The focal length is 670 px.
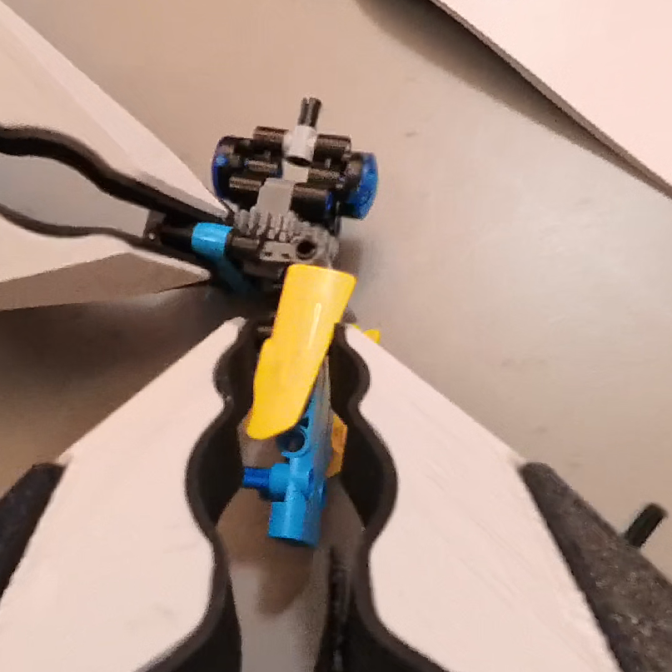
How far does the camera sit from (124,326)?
0.19 m

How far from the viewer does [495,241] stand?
0.606 feet

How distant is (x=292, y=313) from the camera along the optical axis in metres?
0.14

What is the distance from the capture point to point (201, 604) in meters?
0.07

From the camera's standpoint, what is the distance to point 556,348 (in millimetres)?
173

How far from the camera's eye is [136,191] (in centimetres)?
14.3

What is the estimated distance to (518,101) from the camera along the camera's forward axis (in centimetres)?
19.8

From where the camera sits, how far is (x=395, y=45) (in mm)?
209

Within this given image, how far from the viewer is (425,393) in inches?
4.34
